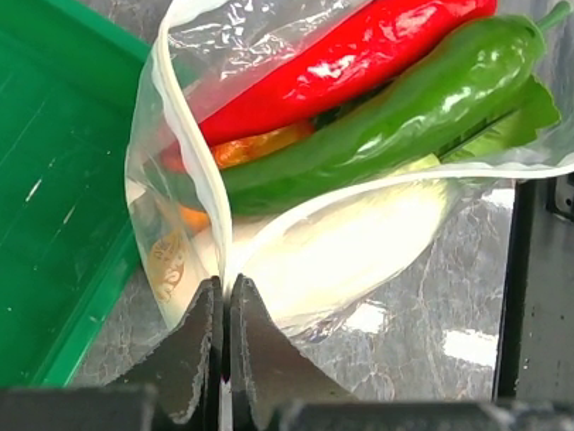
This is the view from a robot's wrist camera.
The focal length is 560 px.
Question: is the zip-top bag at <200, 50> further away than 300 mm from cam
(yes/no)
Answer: No.

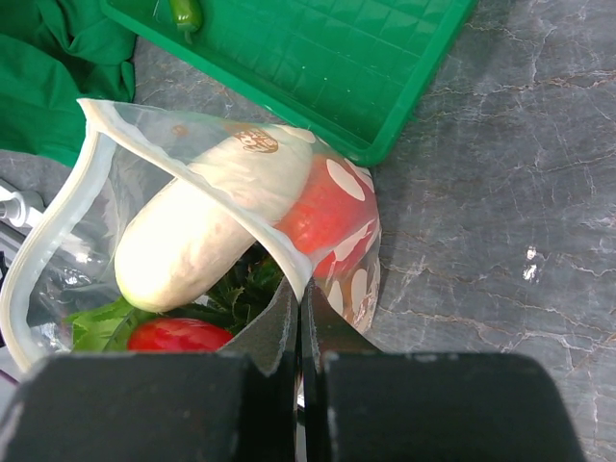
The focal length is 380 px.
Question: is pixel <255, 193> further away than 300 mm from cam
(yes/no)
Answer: No.

